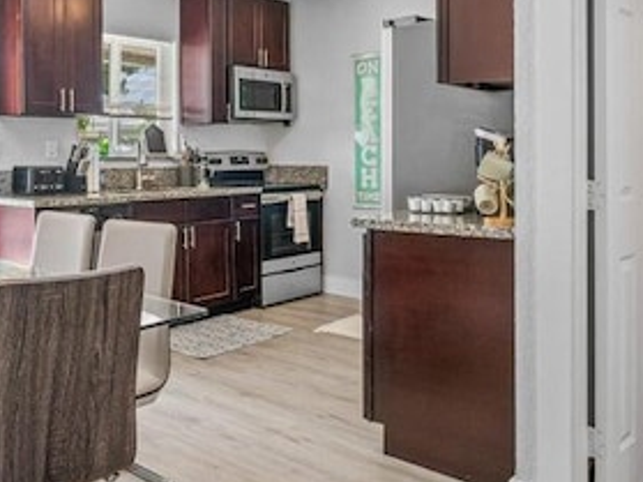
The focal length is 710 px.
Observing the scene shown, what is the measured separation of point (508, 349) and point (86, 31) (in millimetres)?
3139

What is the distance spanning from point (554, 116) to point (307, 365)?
86.7 inches

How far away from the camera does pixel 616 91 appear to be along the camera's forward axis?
2.33 metres

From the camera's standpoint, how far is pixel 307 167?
20.1 feet

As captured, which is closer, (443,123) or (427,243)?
(427,243)

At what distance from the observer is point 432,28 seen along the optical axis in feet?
10.8

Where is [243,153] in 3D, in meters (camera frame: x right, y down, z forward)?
(-0.69, -0.76, 6.03)

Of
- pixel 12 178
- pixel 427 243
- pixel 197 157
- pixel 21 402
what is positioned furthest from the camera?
pixel 197 157

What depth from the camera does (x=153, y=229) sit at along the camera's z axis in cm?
246

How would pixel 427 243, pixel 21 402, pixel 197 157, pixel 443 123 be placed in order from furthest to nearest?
pixel 197 157
pixel 443 123
pixel 427 243
pixel 21 402

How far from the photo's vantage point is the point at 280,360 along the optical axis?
4.07 metres

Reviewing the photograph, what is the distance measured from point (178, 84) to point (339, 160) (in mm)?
1475

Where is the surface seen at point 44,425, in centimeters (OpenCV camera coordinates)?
(-61, 41, 153)

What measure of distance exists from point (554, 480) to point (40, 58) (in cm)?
335

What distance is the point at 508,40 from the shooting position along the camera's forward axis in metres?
2.43

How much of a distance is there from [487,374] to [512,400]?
0.11 m

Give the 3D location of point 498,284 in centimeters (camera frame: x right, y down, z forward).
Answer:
(56, 13, 254)

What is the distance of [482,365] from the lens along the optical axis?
2611 mm

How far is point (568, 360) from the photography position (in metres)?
2.30

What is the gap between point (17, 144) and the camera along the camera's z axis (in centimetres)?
423

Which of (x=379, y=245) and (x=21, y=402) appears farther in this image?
(x=379, y=245)

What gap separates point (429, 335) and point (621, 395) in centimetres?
59

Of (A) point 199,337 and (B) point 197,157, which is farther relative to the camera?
(B) point 197,157
